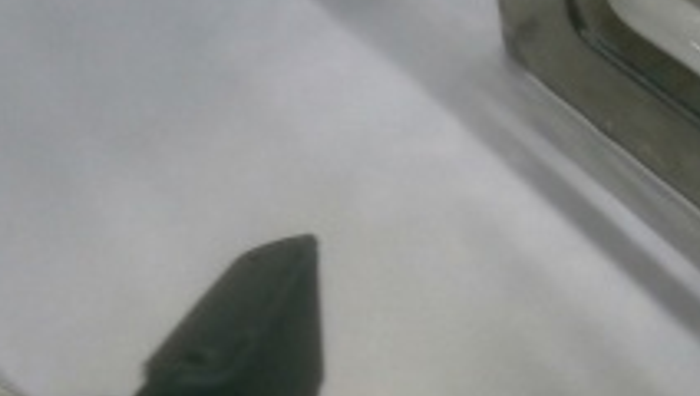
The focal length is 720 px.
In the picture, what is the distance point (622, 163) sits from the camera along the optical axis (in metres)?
0.177

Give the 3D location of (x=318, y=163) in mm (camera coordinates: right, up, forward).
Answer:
(-8, 9, 203)

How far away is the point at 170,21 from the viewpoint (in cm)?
25.2

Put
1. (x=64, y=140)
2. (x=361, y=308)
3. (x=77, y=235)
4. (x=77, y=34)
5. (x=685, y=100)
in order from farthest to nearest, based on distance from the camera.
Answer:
1. (x=77, y=34)
2. (x=64, y=140)
3. (x=77, y=235)
4. (x=361, y=308)
5. (x=685, y=100)

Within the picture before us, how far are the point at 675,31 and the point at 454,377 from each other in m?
0.103

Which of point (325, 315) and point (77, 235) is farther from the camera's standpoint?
point (77, 235)

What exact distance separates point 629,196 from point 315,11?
119mm

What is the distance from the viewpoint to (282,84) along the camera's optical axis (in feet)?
0.733

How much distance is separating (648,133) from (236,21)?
0.460ft

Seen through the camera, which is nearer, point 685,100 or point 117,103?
point 685,100

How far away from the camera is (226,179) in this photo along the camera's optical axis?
209 millimetres

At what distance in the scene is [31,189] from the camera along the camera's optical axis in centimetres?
22.5

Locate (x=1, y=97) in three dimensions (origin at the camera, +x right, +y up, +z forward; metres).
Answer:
(-0.110, 0.032, 0.251)

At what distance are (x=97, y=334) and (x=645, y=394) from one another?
0.135 m

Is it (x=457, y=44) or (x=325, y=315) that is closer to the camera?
(x=325, y=315)

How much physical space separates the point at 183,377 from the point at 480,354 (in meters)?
0.103

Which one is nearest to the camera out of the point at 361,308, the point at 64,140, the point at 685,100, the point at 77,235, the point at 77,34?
the point at 685,100

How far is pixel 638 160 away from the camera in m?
0.174

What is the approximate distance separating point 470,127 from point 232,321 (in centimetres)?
13.0

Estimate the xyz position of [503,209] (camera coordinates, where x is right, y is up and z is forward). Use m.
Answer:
(0.039, -0.003, 0.179)

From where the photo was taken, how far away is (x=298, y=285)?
0.090 metres

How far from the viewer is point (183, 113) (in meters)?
0.227

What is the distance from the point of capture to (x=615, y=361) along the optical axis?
151mm
